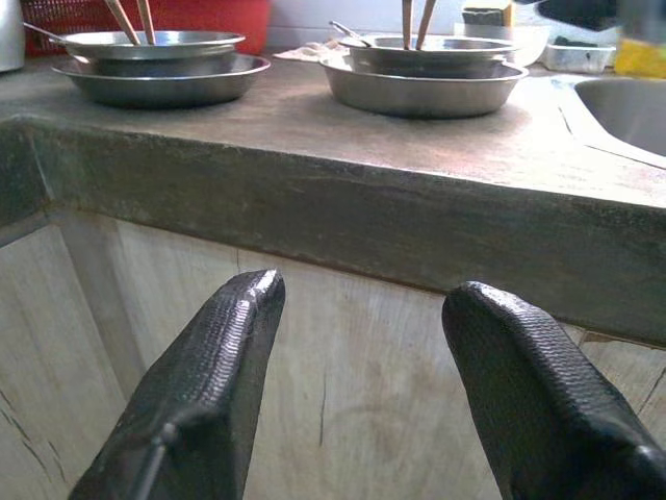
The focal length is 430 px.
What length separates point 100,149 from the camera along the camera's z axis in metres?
0.309

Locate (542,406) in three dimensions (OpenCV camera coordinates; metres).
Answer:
(0.030, 0.023, 0.063)

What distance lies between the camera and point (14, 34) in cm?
47.9

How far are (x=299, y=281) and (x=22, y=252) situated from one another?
0.234 m

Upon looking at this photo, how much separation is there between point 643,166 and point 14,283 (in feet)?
1.546

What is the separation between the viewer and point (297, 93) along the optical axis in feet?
1.365

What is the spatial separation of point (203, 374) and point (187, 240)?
300 mm

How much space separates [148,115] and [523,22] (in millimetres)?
584

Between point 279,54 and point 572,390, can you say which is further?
point 279,54

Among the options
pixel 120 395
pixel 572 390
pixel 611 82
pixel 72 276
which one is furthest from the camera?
pixel 611 82

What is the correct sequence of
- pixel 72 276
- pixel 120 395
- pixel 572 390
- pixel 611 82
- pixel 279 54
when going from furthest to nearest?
pixel 279 54 → pixel 611 82 → pixel 120 395 → pixel 72 276 → pixel 572 390

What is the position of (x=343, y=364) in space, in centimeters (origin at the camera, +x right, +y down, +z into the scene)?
(0.4, 9.8, 35.9)

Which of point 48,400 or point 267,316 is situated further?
point 48,400

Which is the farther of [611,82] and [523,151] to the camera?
[611,82]

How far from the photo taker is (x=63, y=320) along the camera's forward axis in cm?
39.8

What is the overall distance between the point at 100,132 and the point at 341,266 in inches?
7.86

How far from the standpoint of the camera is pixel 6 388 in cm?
36.1

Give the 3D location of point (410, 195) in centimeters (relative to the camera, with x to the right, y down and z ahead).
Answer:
(4.1, -3.1, 24.1)

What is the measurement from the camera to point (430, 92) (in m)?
0.321

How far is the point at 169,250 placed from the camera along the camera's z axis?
0.359 meters

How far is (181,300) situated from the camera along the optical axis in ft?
1.284

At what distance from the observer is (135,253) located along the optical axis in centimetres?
37.6

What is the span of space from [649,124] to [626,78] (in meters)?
0.075
